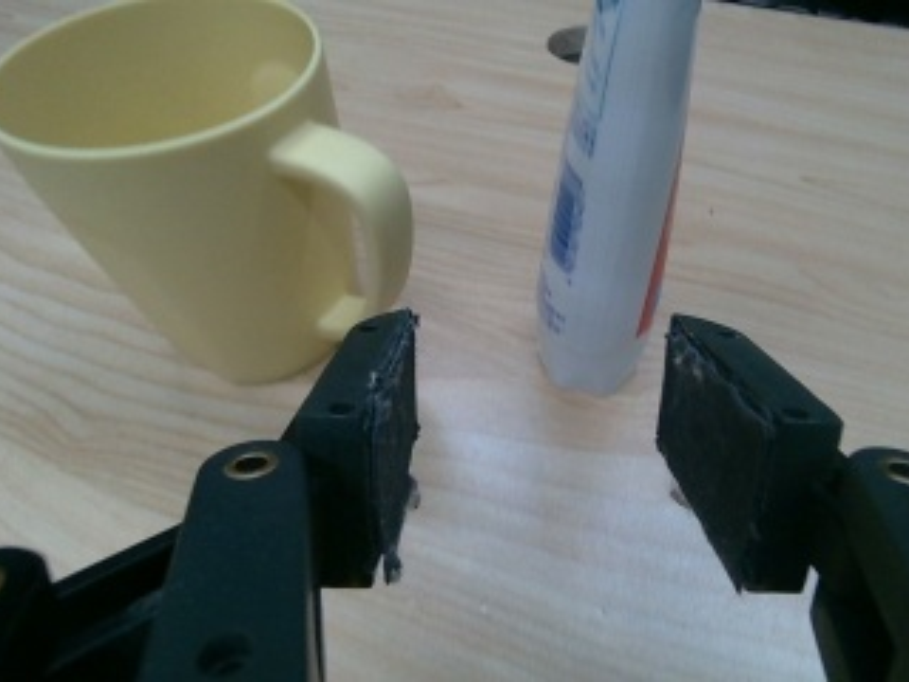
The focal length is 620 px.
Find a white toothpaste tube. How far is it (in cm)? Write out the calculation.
Pixel: (623, 146)
Opposite edges: (559, 181), (671, 201)
Span in pixels = √((671 - 559)² + (201 - 181)²) = 114 px
Actual span ≈ 2.9 cm
Distance from the camera = focal length · actual span / span in pixels = 620 · 2.9 / 114 = 15.8 cm
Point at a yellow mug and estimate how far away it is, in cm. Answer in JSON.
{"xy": [157, 112], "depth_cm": 20.4}
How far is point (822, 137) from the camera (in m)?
0.303
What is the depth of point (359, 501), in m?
0.076
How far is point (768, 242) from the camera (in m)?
0.257
